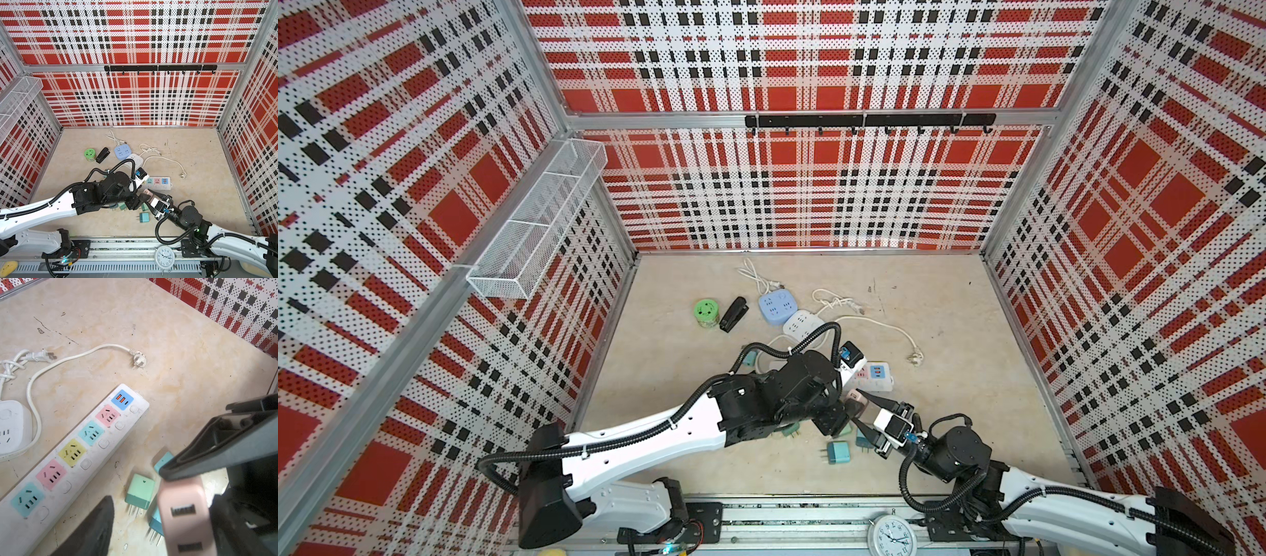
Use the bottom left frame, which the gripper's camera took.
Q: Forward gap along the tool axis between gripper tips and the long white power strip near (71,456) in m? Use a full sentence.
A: In the gripper's forward direction, the gap from the tips to the long white power strip near (71,456) measures 0.150 m.
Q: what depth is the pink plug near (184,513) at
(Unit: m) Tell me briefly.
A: The pink plug near (184,513) sits 0.080 m from the camera.
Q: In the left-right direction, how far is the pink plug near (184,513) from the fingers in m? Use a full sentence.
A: The left-right offset of the pink plug near (184,513) with respect to the end effector is 0.012 m to the right.
